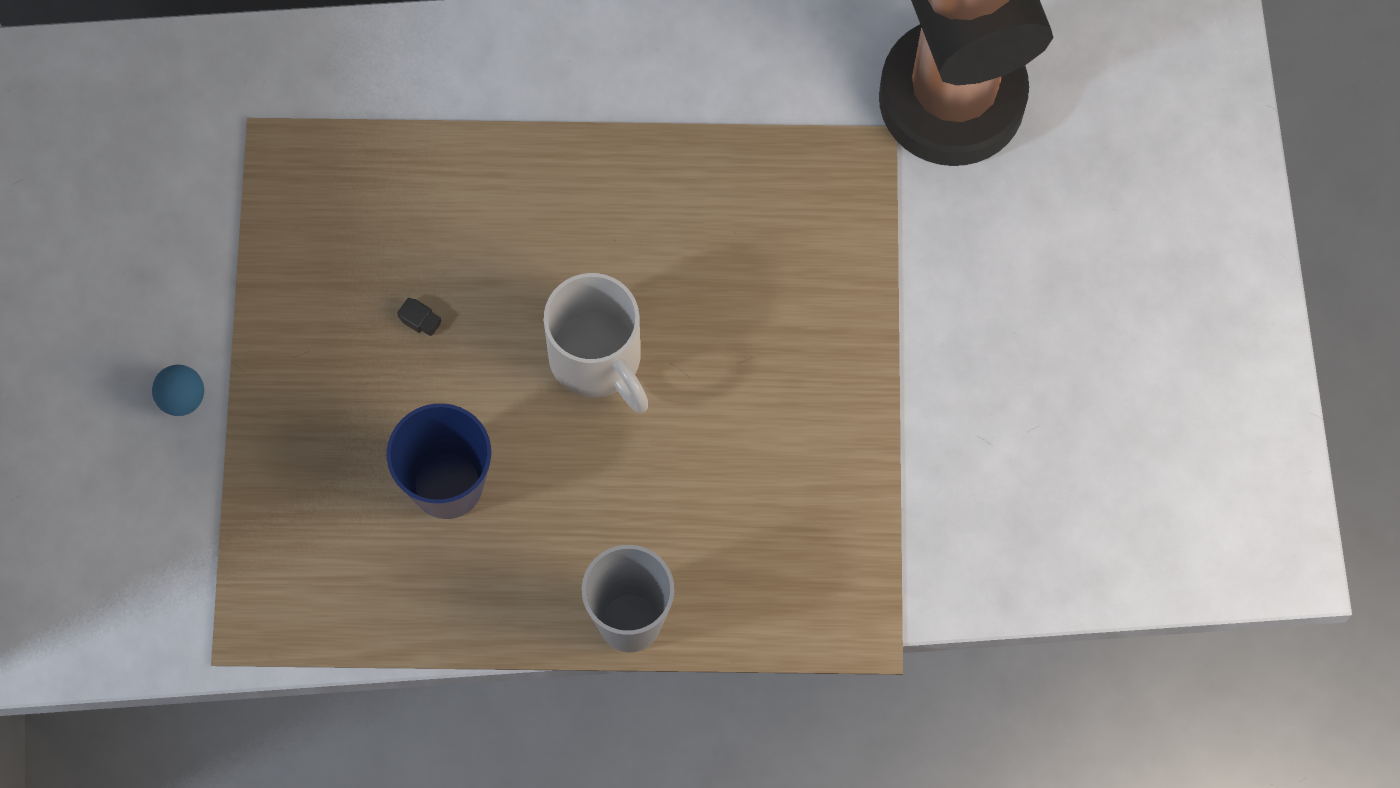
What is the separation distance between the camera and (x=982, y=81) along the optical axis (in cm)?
216.2

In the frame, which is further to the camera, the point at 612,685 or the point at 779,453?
the point at 612,685

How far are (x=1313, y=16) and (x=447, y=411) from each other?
1.264 meters

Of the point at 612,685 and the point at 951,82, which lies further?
the point at 612,685

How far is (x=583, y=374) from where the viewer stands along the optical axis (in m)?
2.180

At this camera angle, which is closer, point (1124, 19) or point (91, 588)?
point (91, 588)

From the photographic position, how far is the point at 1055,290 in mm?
2265

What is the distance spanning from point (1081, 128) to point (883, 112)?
162mm

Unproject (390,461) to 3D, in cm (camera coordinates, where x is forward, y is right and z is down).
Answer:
(212.6, -22.9, 5.0)

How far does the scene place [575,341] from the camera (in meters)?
2.241

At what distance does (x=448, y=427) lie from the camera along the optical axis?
2170 mm

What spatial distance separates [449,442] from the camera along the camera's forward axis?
219.4 cm

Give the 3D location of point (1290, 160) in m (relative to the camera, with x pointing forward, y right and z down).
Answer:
(2.954, 0.608, -0.240)

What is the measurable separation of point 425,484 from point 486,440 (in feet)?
0.313

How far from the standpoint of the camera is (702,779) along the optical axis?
2.748 m

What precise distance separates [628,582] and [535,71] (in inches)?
17.43

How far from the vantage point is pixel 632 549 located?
6.859 ft
